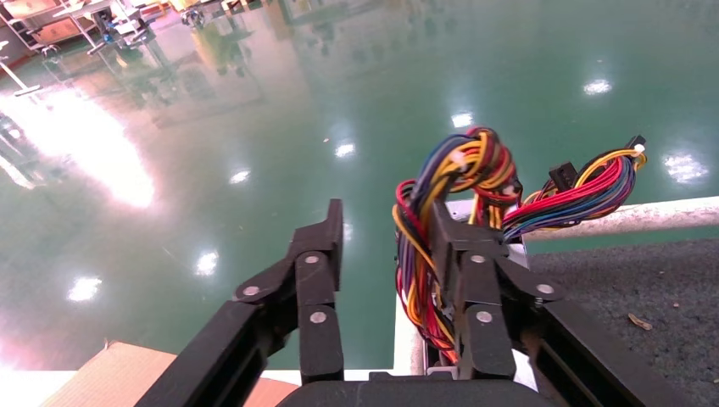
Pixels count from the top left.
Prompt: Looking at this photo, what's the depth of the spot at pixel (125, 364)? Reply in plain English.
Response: Around 43.5 cm.

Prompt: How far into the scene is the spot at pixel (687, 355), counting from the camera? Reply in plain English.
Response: I'd estimate 36.8 cm.

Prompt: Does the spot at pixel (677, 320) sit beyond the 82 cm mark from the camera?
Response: nope

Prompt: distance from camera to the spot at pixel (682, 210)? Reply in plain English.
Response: Maybe 37.5 cm.

